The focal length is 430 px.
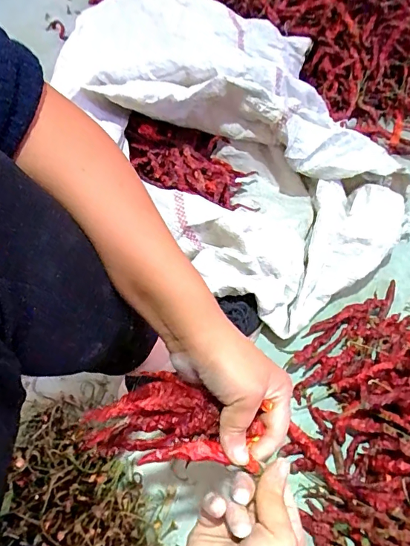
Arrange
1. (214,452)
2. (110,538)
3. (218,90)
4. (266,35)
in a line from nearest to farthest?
(214,452) → (110,538) → (218,90) → (266,35)

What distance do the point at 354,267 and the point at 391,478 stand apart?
26.6cm

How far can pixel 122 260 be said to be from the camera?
29.5 cm

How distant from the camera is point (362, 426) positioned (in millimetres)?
482

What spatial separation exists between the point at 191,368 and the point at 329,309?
1.194 feet

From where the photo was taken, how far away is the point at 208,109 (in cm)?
67.7

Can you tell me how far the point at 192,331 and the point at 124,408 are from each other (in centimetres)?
8.4

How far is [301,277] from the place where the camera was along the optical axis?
0.599 m

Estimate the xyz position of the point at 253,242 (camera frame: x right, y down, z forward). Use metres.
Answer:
(0.065, -0.040, 0.568)

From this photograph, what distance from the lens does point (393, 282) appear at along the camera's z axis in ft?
2.101

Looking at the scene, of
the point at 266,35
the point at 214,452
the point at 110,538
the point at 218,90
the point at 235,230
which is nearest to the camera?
the point at 214,452

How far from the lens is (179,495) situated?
1.546 feet

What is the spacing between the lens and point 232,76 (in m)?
0.667

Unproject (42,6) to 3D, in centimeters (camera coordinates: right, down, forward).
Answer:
(-49.0, -80.7, 128.5)

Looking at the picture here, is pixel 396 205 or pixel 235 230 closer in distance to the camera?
pixel 235 230

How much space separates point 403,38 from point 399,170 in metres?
0.393

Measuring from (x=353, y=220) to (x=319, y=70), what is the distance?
0.461 m

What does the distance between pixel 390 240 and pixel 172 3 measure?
567 millimetres

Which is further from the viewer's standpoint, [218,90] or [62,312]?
[218,90]

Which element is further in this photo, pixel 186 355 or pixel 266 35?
pixel 266 35

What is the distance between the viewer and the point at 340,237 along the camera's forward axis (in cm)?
58.3

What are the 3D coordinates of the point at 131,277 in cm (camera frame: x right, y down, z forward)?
(-5.2, 0.3, 30.1)

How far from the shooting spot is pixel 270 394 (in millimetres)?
301
